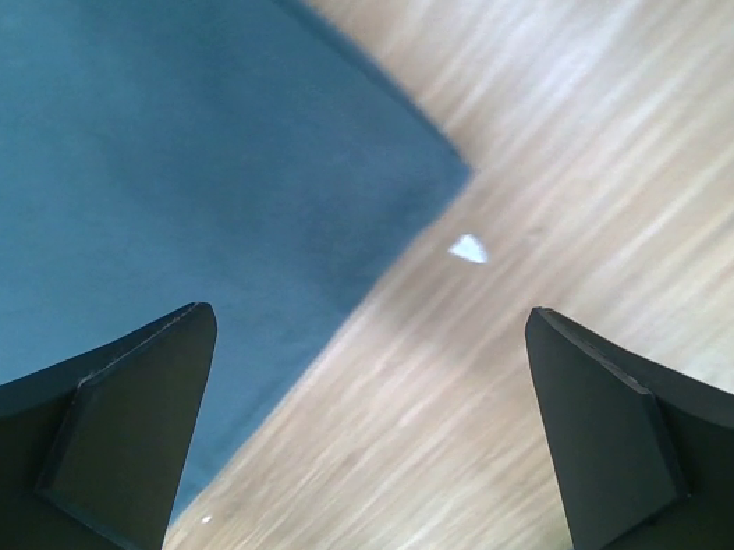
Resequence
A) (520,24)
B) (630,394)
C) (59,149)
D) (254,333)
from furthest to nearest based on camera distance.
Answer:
(254,333) → (59,149) → (520,24) → (630,394)

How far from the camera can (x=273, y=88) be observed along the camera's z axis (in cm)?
17.7

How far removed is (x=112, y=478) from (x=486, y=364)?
0.162 meters

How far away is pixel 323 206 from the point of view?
0.196m

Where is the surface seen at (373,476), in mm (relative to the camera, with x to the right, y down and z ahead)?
(3, 95, 259)

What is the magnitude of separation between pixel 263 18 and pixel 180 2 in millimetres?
26

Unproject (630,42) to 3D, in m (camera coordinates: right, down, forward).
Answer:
(0.084, -0.074, 0.168)

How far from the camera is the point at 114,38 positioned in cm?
17.1

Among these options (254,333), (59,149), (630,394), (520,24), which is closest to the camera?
(630,394)

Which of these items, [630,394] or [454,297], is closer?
[630,394]

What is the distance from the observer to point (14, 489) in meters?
0.071

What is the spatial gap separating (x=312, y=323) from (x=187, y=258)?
5.4 cm

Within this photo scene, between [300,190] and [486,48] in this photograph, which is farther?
[300,190]

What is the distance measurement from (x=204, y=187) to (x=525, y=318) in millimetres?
132

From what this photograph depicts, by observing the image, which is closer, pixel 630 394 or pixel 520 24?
pixel 630 394

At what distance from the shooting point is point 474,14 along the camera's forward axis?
0.165 meters

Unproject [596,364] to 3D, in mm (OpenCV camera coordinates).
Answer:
(44, 17, 104)

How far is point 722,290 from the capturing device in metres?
0.209

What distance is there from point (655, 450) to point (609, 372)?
1.9cm

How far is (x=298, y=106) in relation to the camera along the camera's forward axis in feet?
0.589

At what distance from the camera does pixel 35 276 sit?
21.2 cm

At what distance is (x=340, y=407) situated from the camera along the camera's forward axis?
0.240 meters

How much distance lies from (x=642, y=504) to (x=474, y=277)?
12.7cm
